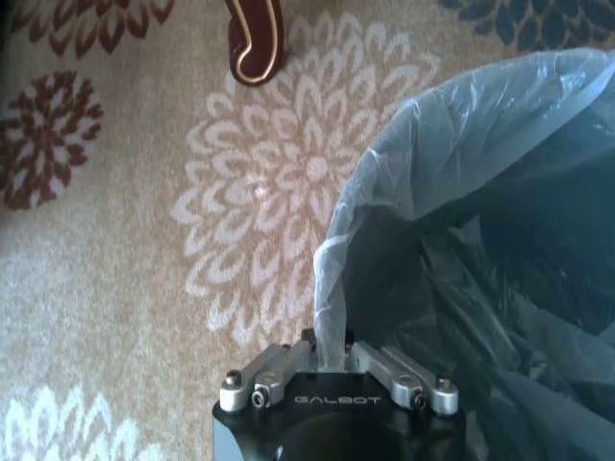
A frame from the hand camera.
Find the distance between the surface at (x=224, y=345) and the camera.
Approximately 481 mm.
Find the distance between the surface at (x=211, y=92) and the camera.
Approximately 596 mm.
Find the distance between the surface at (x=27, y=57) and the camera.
Approximately 725 mm.
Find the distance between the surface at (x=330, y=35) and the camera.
Approximately 587 mm.
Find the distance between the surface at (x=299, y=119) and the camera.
Approximately 561 mm.
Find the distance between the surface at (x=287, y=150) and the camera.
Approximately 548 mm.
